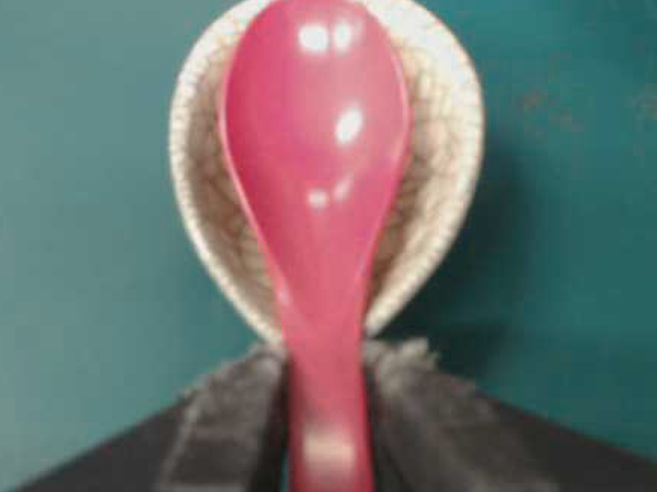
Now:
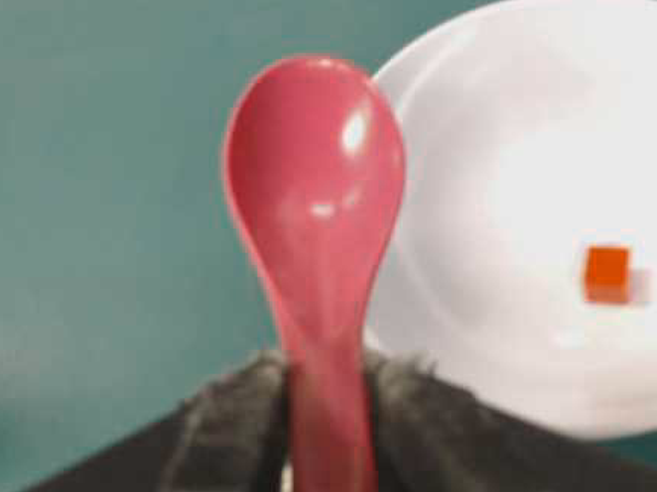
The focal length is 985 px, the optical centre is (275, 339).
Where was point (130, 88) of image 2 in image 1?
out of view
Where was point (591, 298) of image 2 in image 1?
out of view
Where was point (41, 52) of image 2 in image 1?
out of view
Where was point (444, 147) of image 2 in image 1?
out of view
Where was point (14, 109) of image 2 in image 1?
out of view
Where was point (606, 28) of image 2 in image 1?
out of view
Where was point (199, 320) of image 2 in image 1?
out of view
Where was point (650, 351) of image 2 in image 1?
out of view
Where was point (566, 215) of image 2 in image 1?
out of view
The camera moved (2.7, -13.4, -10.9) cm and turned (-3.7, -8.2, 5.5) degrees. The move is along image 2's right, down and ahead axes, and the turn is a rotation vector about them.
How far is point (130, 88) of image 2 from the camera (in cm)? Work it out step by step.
Same point in image 1: out of view, so can't triangulate
Estimated depth ≈ 42.0 cm
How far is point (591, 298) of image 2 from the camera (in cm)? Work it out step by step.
Same point in image 1: out of view, so can't triangulate
Estimated depth ≈ 32.3 cm
